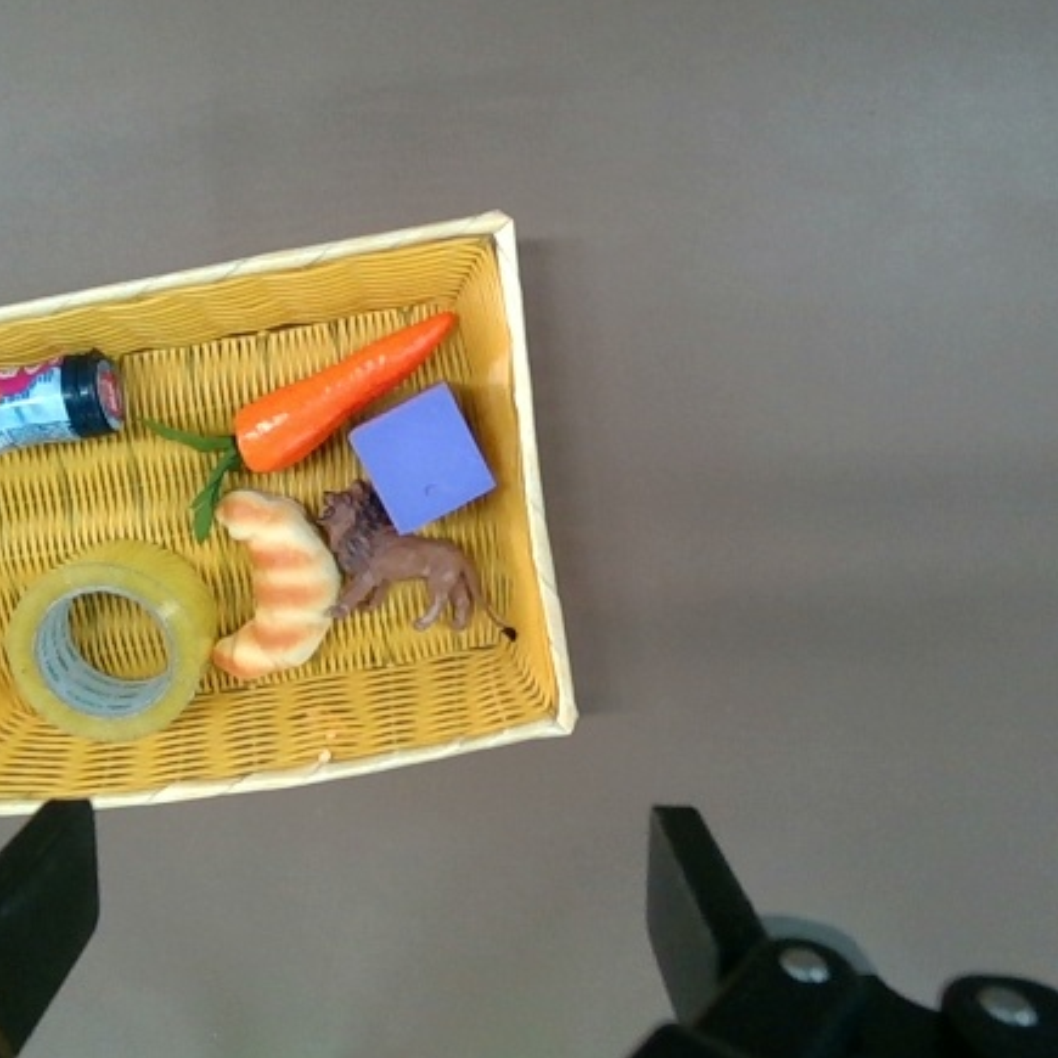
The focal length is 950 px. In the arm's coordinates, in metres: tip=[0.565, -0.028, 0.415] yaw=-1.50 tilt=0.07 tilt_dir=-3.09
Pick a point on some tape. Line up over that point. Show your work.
Tape: pixel (100, 706)
Going straight down, the gripper lands at: (417, 478)
Error right in the picture ≈ -0.189 m
Error up in the picture ≈ -0.139 m
Picture right, in the arm's axes = (cos(yaw), sin(yaw)) = (cos(-1.50), sin(-1.50)) = (0.071, -0.997)
Picture up, in the arm's axes = (-sin(yaw), cos(yaw)) = (0.997, 0.071)
Move = error right × picture right + error up × picture up = -0.189 × (0.071, -0.997) + (-0.139) × (0.997, 0.071) = (-0.152, 0.179) m
Target = tip + move = (0.565, -0.028) + (-0.152, 0.179) = (0.413, 0.151) m
Distance to move = √((-0.152)² + 0.179²) = 0.235 m
Already lined up (within 0.02 m)? 0.235 ≥ 0.02, so no
